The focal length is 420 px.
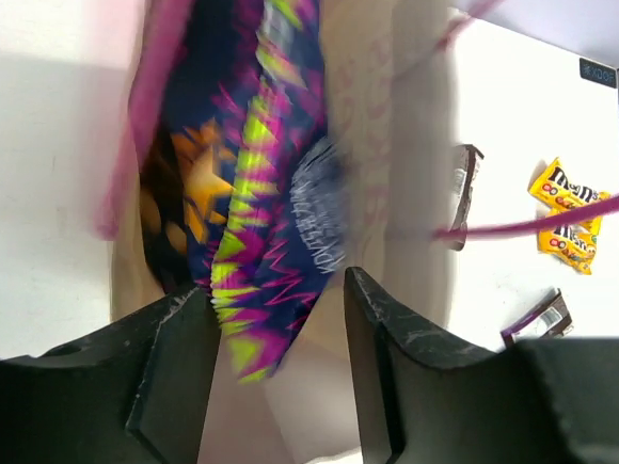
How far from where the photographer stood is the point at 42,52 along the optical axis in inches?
12.73

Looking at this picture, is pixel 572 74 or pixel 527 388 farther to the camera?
pixel 572 74

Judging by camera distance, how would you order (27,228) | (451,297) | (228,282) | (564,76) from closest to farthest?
(228,282)
(27,228)
(451,297)
(564,76)

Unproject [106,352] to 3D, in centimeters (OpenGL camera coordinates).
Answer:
(-3.5, -2.1, -7.1)

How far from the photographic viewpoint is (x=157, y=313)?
0.318 feet

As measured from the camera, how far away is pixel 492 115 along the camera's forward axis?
57.2 centimetres

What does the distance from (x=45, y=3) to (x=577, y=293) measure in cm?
75.3

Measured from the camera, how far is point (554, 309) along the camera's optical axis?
0.581 metres

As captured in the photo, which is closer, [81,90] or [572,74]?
[81,90]

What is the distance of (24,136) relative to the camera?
1.036 feet

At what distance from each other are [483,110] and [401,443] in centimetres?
57.5

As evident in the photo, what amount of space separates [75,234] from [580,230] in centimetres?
65.4

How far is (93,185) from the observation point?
337 millimetres

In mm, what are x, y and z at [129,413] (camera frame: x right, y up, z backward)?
(-30, -31, -70)

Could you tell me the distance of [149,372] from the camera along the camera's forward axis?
0.256 ft

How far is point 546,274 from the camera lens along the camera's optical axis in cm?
61.2

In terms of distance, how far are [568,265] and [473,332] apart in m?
0.223

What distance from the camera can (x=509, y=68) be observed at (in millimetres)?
594

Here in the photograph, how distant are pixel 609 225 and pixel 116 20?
76.7 cm

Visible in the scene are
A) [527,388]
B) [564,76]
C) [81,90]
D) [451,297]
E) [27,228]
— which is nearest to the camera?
[527,388]

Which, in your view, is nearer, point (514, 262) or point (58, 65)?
point (58, 65)

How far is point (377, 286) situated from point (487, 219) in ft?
1.604

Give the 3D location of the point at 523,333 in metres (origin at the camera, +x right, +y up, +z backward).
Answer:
(0.282, -0.134, -0.557)
